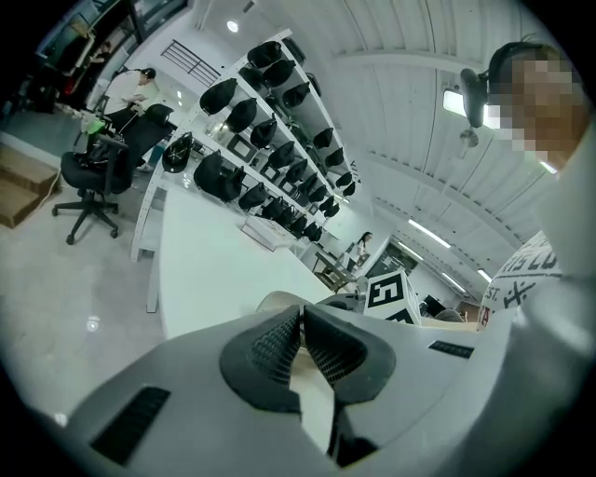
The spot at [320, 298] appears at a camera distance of 482 millimeters.
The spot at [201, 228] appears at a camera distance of 371 millimeters.
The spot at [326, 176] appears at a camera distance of 1836 millimeters.
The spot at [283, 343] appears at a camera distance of 74 millimeters.
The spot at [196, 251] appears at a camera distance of 283 millimeters.
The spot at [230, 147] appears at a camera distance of 881 millimeters.
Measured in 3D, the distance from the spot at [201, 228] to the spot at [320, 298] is 459 millimeters.
